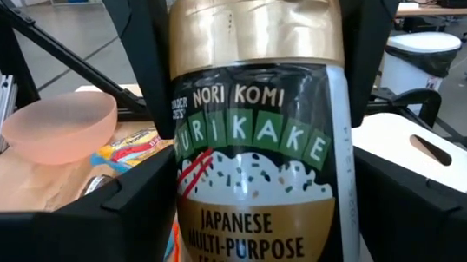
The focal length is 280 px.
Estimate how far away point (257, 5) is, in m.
0.076
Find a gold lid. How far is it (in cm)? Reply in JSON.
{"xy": [251, 18], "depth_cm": 7.6}
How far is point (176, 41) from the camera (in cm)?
8.7
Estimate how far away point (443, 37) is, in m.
1.832
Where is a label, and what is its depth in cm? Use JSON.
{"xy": [254, 153], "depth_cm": 7.2}
